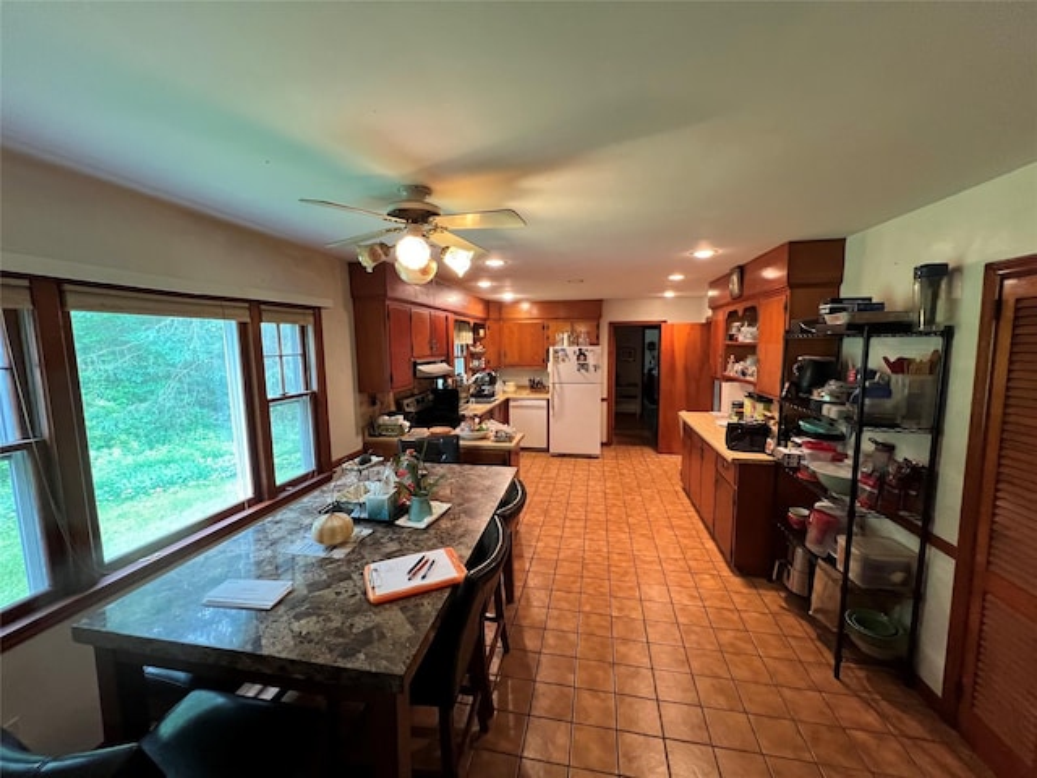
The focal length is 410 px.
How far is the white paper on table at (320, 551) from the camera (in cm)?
167.8
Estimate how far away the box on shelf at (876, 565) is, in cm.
202.1
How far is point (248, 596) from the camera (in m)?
1.35
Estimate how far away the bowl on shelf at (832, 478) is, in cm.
221.3
